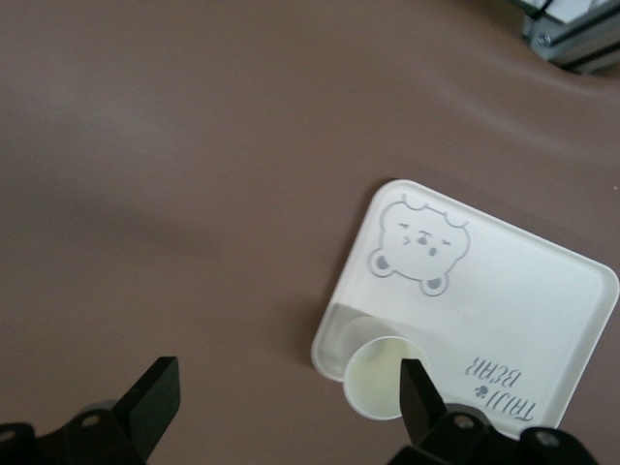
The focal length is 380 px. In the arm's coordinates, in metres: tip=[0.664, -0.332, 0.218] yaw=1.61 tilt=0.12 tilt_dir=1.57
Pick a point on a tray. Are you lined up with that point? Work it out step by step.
Tray: pixel (505, 300)
Where the gripper would land: (276, 278)
Gap right in the picture ≈ 0.251 m
Gap up in the picture ≈ -0.036 m
Picture right, in the arm's axes = (cos(yaw), sin(yaw)) = (cos(1.61), sin(1.61)) = (-0.039, 0.999)
Picture up, in the arm's axes = (-sin(yaw), cos(yaw)) = (-0.999, -0.039)
Move = gap right × picture right + gap up × picture up = 0.251 × (-0.039, 0.999) + (-0.036) × (-0.999, -0.039) = (0.026, 0.252) m
New position = tip + move = (0.664, -0.332) + (0.026, 0.252) = (0.690, -0.080) m
Distance to move = √(0.026² + 0.252²) = 0.253 m
Lined up (within 0.02 m)? 0.253 ≥ 0.02, so no
